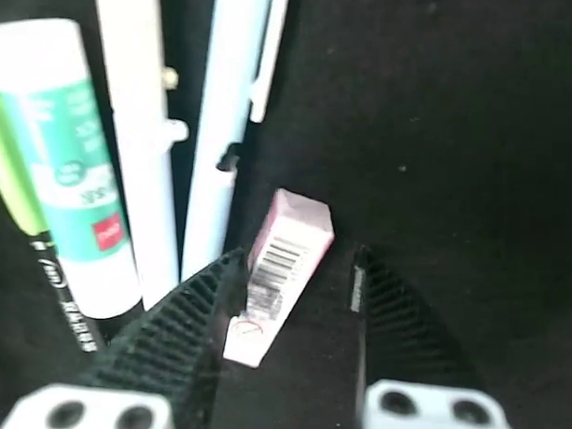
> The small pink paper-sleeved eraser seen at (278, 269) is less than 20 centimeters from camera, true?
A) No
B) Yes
B)
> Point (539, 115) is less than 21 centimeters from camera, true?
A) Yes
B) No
A)
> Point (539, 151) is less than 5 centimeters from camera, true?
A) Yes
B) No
B)
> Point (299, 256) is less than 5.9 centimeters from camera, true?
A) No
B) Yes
A)
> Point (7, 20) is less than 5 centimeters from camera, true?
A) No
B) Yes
A)
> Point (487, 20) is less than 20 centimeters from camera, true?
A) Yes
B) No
A)
